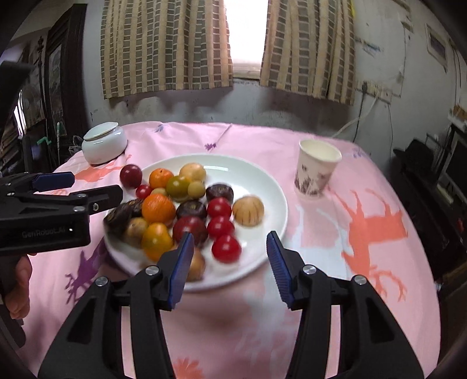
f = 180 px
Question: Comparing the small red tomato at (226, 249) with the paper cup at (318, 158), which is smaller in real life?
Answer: small red tomato

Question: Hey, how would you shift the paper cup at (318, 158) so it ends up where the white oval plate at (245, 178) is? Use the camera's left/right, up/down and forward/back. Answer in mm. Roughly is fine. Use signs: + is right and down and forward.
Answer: (-96, 24, 77)

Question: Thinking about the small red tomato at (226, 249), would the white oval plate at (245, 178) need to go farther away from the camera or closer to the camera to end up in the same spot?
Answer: closer

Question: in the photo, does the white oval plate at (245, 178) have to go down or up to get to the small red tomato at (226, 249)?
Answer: down

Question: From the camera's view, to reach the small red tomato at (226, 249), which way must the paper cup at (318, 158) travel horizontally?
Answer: left

